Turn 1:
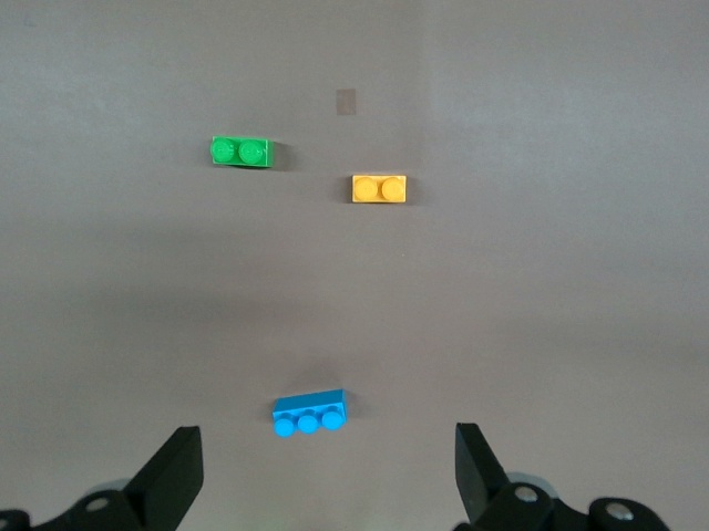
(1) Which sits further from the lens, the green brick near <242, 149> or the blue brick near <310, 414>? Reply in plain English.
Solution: In terms of distance to the camera, between the blue brick near <310, 414> and the green brick near <242, 149> the larger belongs to the blue brick.
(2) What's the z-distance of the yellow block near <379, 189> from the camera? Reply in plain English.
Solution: From the lens, the yellow block near <379, 189> is about 51 cm away.
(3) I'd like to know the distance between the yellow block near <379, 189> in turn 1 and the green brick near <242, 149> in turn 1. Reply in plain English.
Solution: The yellow block near <379, 189> in turn 1 and the green brick near <242, 149> in turn 1 are 16 cm apart.
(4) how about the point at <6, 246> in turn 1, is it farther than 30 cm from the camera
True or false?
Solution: True.
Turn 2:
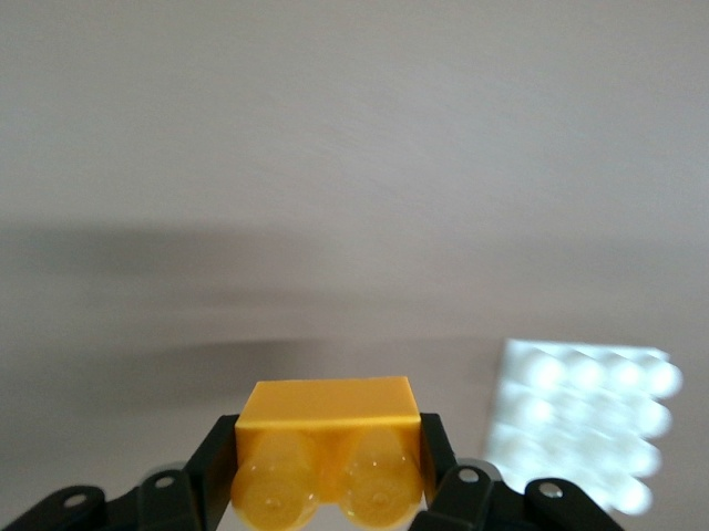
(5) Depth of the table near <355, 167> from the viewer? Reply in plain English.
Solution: The table near <355, 167> sits 26 cm from the camera.
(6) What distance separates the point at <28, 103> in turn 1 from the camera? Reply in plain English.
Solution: The z-distance from the camera to the point at <28, 103> in turn 1 is 51 cm.
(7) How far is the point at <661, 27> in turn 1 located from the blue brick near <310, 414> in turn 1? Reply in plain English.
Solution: The point at <661, 27> in turn 1 and the blue brick near <310, 414> in turn 1 sit about 64 cm from each other.
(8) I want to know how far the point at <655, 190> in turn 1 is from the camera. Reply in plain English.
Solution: The depth of the point at <655, 190> in turn 1 is 54 cm.
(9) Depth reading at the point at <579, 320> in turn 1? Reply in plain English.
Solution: The camera sees the point at <579, 320> in turn 1 at a depth of 58 cm.
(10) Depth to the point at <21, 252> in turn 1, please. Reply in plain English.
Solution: Seen from the camera, the point at <21, 252> in turn 1 lies at a depth of 56 cm.
